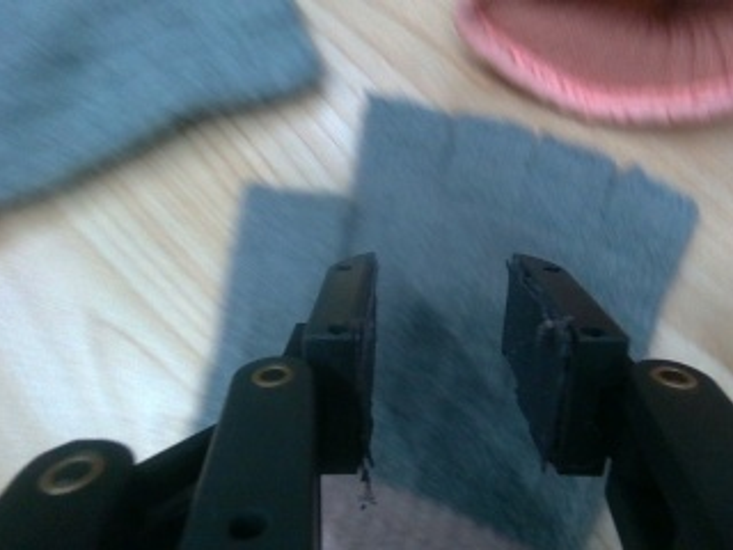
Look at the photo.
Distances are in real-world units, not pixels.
The vector from the spot at pixel (x=83, y=305) to the spot at pixel (x=651, y=124) has a length of seventeen centimetres.
In the real scene, the spot at pixel (x=461, y=312) and the spot at pixel (x=466, y=491) are separated by four centimetres, point to point.
The spot at pixel (x=690, y=209) appears at a camera distance of thirteen centimetres.
The range from the camera to the spot at pixel (x=461, y=312) is ten centimetres.
The nearer to the camera, of the spot at pixel (x=651, y=97) and the spot at pixel (x=353, y=53), is the spot at pixel (x=651, y=97).
For the spot at pixel (x=651, y=124) versus the spot at pixel (x=466, y=491), the deeper object is the spot at pixel (x=651, y=124).
The spot at pixel (x=83, y=305) appears at a camera distance of thirteen centimetres.
